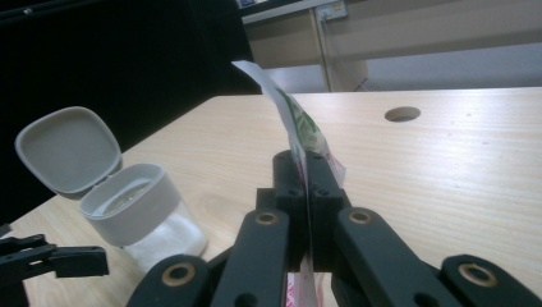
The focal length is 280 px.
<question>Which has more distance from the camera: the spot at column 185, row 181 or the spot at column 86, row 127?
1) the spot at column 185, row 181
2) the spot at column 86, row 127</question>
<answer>1</answer>
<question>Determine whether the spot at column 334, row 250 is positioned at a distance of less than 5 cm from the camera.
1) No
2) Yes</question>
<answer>1</answer>
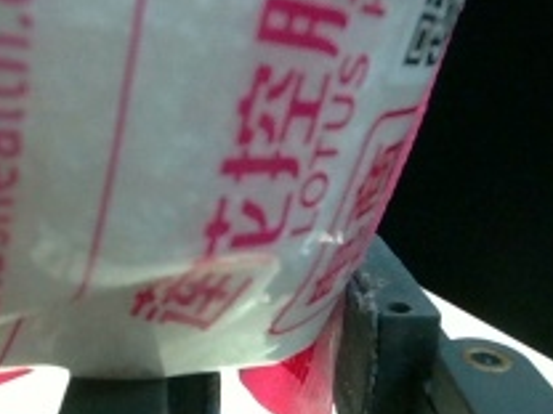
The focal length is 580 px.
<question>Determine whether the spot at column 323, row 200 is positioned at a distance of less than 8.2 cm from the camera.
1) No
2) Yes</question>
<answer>2</answer>
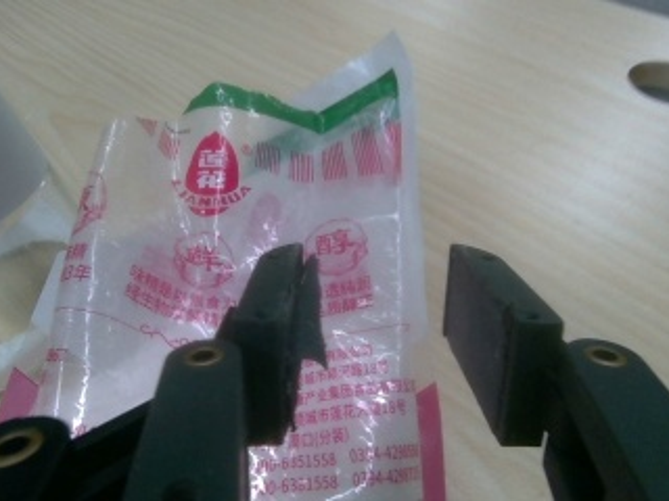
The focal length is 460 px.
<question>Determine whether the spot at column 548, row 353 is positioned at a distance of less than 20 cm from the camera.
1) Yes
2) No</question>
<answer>1</answer>
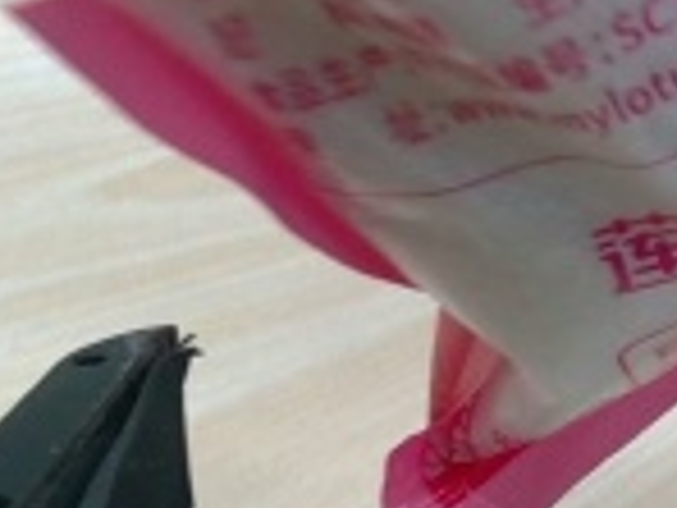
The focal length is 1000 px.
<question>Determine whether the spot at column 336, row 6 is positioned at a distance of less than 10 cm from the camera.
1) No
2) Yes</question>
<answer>2</answer>
